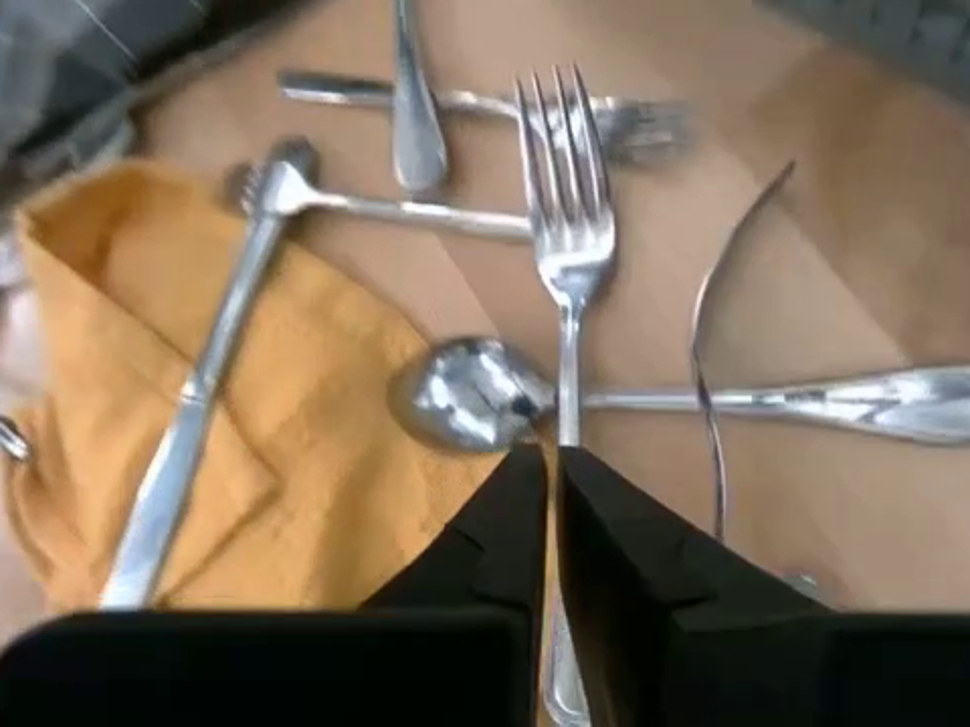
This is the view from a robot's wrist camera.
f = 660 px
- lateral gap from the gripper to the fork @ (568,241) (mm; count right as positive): +14
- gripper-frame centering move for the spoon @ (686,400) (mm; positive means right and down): [+48, +26]
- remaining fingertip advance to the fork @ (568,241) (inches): 4.7
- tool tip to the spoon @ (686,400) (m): 0.101
